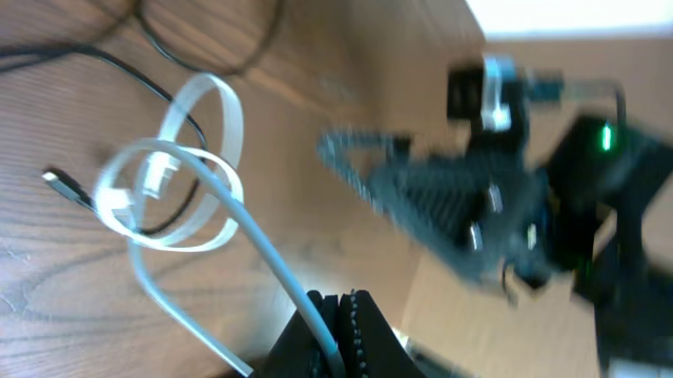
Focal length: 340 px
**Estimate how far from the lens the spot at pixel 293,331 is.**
It's roughly 70 millimetres from the lens.

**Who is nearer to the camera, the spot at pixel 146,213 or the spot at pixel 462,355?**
The spot at pixel 146,213 is in front.

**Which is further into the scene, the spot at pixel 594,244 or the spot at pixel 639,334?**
It would be the spot at pixel 594,244.

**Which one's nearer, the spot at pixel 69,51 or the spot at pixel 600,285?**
The spot at pixel 600,285, by the look of it.

